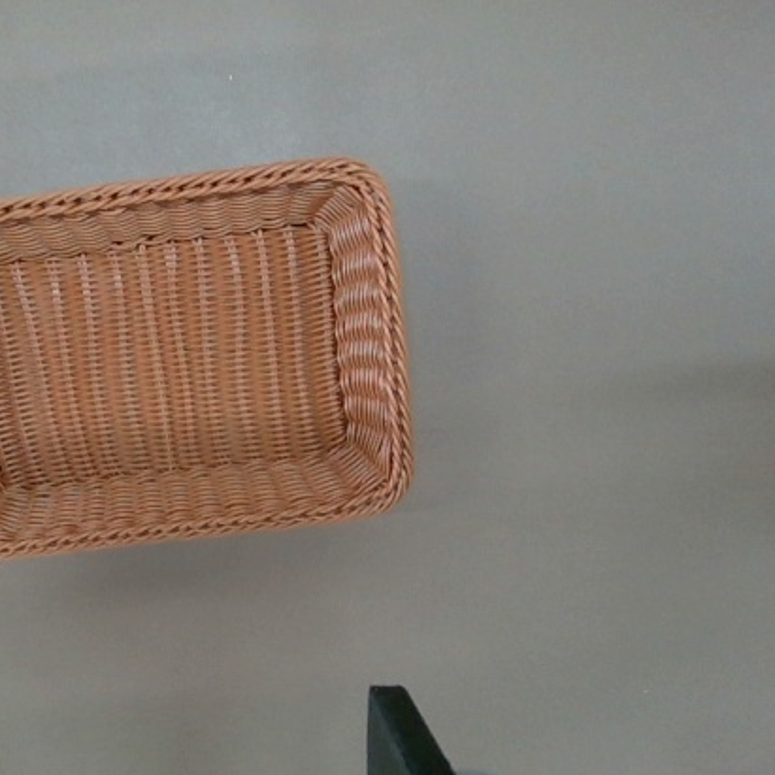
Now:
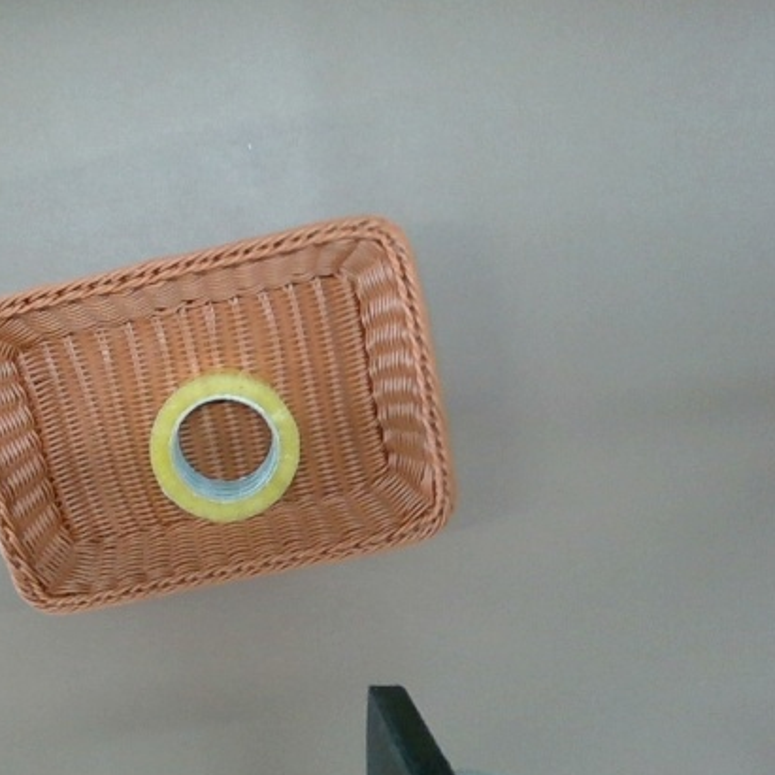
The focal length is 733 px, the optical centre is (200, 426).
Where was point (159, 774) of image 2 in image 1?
[76, 740]
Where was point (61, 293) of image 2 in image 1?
[8, 209]
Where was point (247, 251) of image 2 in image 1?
[215, 184]
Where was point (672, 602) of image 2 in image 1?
[623, 604]
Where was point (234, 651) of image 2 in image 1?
[166, 618]
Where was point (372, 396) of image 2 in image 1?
[335, 360]
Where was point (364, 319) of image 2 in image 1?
[335, 276]
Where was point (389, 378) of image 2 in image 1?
[355, 340]
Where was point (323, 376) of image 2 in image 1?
[285, 332]
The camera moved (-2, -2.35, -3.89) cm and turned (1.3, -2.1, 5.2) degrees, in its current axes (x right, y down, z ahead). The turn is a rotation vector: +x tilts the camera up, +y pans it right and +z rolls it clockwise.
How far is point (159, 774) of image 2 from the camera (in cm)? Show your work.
Same point in image 1: (76, 740)
Lens distortion: small
Without the rotation = (76, 740) rotated by (-1.3, 2.1, -5.2) degrees = (132, 767)
Disparity in x = 132 - 159 = -27 px
Pixels from centre = 132 - 200 = -68 px
Depth = (focal length · move right - pixels from centre · move ahead) / disparity = (733 · (-2) - (-68) · (-3.89)) / (-27) = (-1466 - 264.52) / (-27) = -1730.52 / (-27) = 64.1 cm
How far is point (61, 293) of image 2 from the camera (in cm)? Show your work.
Same point in image 1: (8, 209)
Lens distortion: small
Without the rotation = (8, 209) rotated by (-1.3, 2.1, -5.2) degrees = (20, 246)
Disparity in y = 246 - 293 = -47 px
Pixels from centre = 246 - 426 = -180 px
Depth = (focal length · move down - pixels from centre · move ahead) / disparity = (733 · (-2.35) - (-180) · (-3.89)) / (-47) = (-1722.55 - 700.2) / (-47) = -2422.75 / (-47) = 51.5 cm
